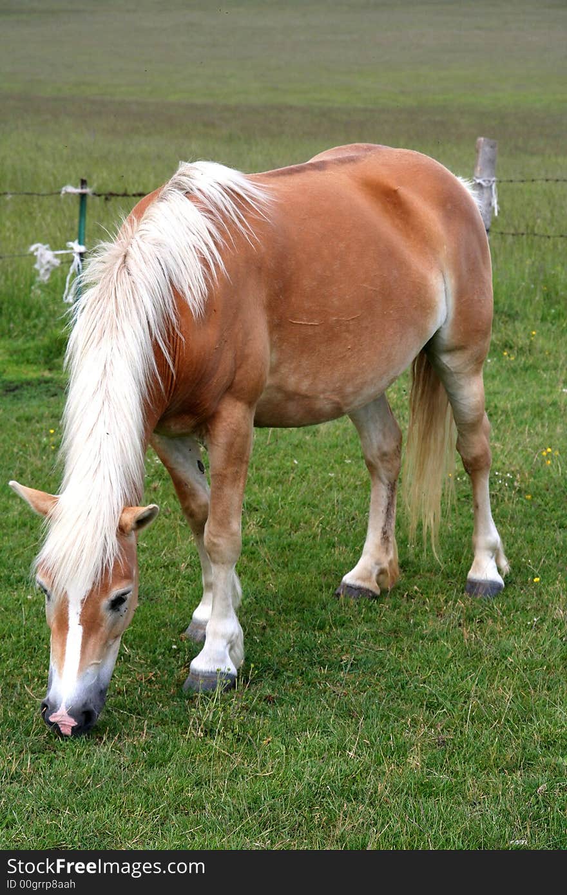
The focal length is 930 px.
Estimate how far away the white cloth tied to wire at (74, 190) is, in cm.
835.2
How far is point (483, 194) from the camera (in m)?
9.008
